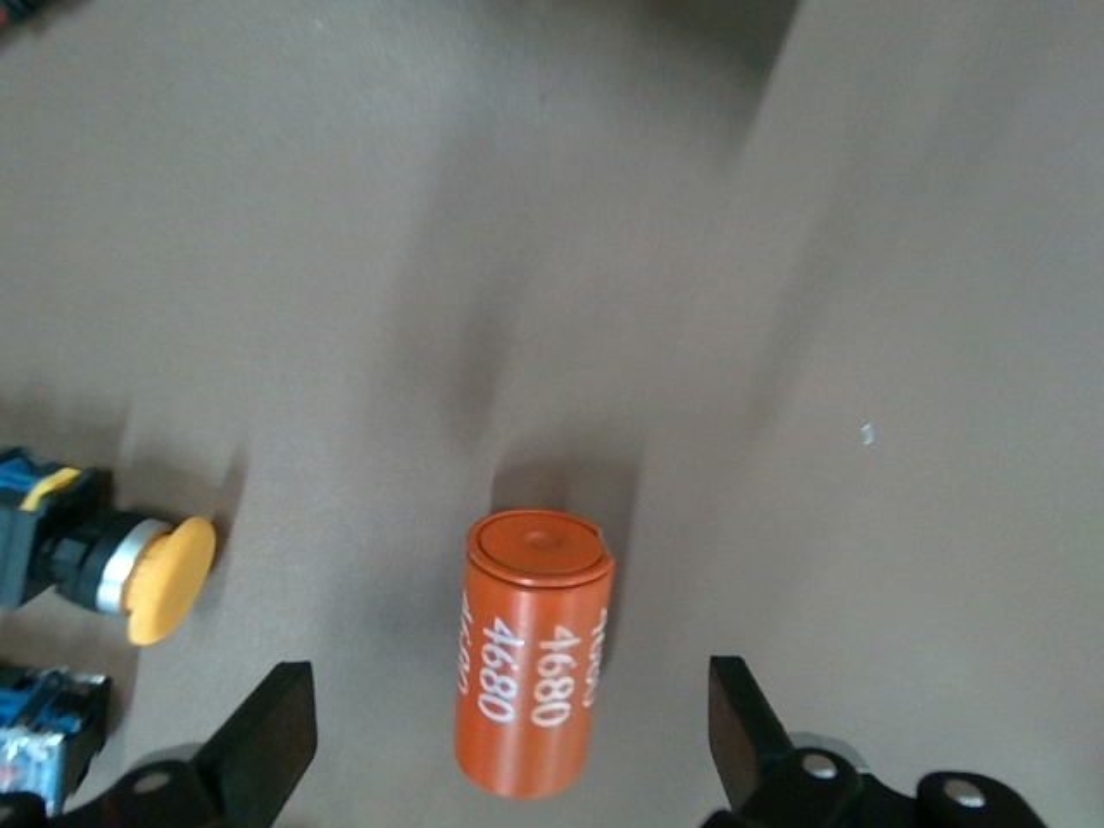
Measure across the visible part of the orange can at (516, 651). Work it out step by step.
Actual size ≈ 4.2 cm
Endpoints: (462, 647), (599, 659)
Size in pixels = √((599 - 462)² + (659 - 647)²) = 138 px
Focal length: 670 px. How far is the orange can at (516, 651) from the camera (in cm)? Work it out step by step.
Distance = focal length × actual size / size in pixels = 670 × 4.2 / 138 = 20.4 cm
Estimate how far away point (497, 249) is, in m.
0.197
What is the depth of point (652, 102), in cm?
18.9
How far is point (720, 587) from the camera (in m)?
0.241
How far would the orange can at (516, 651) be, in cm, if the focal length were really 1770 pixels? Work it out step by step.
Distance = focal length × actual size / size in pixels = 1770 × 4.2 / 138 = 53.9 cm
